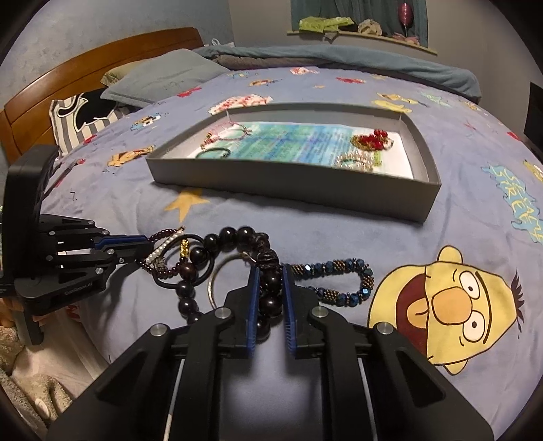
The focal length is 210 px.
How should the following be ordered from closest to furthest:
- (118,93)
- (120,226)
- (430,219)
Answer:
(430,219) < (120,226) < (118,93)

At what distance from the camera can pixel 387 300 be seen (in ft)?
0.337

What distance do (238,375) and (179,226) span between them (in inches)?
5.29

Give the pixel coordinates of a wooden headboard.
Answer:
(85, 68)

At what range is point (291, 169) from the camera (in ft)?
0.470

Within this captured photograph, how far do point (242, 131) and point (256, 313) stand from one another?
11.57 inches

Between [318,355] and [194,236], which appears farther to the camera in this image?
[194,236]

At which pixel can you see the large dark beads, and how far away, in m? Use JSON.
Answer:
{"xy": [272, 288], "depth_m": 0.113}

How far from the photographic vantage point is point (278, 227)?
6.03 inches

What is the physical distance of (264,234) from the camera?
0.141m

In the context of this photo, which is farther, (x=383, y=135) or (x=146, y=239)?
(x=383, y=135)

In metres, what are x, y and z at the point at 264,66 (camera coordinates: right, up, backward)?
(-0.023, 0.913, -0.973)

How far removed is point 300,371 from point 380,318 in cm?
5.4

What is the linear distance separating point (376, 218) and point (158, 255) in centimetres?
17.8

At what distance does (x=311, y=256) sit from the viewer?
13.3 centimetres

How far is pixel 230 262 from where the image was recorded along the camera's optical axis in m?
0.148

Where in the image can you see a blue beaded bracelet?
(339, 268)

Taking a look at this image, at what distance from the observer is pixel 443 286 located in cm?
9.4

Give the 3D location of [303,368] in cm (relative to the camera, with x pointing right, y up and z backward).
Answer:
(1.9, -8.0, -9.4)

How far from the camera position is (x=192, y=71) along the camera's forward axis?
2.834 ft
